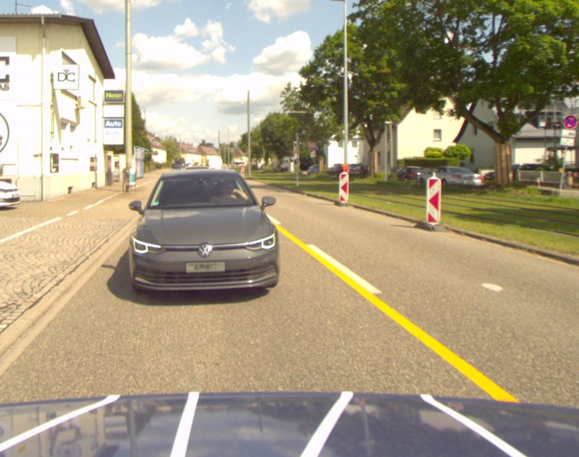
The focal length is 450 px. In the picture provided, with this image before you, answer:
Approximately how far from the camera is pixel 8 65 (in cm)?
1505

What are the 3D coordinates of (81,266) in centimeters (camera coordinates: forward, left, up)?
(699, 341, -64)

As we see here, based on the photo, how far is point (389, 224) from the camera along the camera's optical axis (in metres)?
13.2

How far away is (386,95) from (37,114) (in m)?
27.7

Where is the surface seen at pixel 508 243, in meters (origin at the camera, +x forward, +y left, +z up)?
(10.11, -4.08, -0.20)

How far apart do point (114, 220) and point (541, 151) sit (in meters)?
44.3

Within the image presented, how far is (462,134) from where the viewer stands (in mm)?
53609

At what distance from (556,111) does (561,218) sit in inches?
1164

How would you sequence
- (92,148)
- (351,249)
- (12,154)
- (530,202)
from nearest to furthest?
(351,249) → (12,154) → (530,202) → (92,148)

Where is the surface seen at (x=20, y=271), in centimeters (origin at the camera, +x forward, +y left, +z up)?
(638, 413, -69)

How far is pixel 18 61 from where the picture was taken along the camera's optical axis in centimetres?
1522

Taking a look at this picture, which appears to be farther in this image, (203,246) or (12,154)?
(12,154)

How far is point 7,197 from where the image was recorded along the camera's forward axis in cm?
1282

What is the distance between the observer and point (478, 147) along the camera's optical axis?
168 ft

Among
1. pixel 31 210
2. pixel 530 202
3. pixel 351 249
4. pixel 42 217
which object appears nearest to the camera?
pixel 351 249

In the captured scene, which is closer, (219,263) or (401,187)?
(219,263)

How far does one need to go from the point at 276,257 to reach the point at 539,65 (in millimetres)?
21204

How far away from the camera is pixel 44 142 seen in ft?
52.0

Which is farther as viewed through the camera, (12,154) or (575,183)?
(575,183)

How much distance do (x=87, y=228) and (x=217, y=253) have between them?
7351mm

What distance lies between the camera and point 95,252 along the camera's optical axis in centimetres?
807

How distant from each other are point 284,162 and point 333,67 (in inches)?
1552

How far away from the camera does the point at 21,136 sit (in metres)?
15.7
